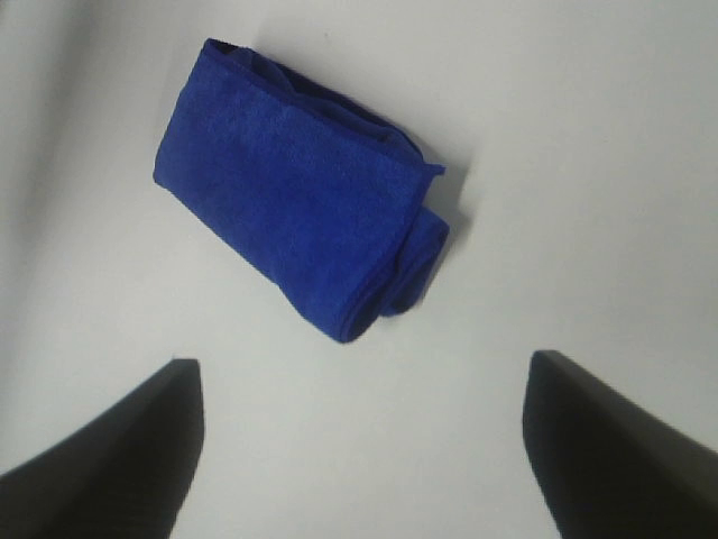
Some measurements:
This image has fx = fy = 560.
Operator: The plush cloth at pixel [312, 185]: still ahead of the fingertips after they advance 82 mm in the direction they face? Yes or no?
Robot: yes
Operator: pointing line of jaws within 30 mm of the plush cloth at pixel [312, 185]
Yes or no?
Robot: yes
